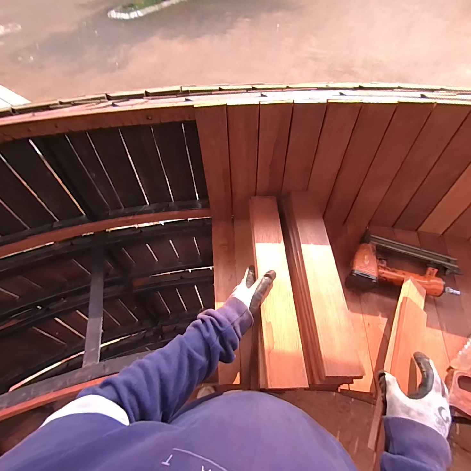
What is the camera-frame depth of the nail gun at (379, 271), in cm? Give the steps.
Opposite edges: (353, 257), (460, 293)
Physical span parallel to the image plane ~ 27.2 cm
Span in the image = sqrt((460 - 353)**2 + (293 - 257)**2) = 113 px
Focal length ~ 240 px
Distance from the camera = focal length * physical span / span in the image = 240 * 27.2 / 113 = 57.8 cm
